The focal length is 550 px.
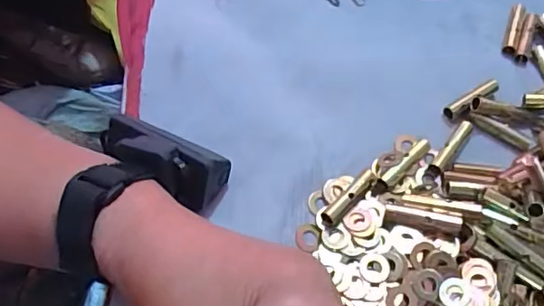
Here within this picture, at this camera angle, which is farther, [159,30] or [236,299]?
[159,30]

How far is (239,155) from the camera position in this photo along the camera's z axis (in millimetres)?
334

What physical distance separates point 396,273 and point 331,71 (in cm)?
14.2

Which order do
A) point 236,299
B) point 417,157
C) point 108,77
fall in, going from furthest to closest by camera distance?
point 108,77, point 417,157, point 236,299

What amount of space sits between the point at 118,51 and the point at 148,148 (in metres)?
0.748

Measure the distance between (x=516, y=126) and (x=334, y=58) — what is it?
128mm

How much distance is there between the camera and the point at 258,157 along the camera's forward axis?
1.099ft

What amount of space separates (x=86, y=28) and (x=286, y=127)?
0.760 metres

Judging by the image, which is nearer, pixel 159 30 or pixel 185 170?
pixel 185 170

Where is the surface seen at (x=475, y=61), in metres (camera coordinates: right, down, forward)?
(0.144, -0.065, 0.382)

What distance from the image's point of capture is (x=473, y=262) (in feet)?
0.988

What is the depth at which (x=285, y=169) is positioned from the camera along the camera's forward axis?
0.333 metres

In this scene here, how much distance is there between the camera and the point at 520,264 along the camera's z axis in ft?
0.989

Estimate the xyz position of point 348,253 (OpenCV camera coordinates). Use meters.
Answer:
(0.044, 0.057, 0.309)

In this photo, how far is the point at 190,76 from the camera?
35.2 centimetres

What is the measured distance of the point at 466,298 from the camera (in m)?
0.290

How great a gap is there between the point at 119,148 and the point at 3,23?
83.6 centimetres

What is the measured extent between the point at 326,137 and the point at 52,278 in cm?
21.3

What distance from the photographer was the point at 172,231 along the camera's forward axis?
0.796 feet

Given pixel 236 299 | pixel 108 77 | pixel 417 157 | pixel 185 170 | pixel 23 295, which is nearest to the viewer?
pixel 236 299

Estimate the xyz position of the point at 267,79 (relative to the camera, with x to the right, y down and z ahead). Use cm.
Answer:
(-0.3, -4.8, 35.6)

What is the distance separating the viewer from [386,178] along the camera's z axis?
0.325m
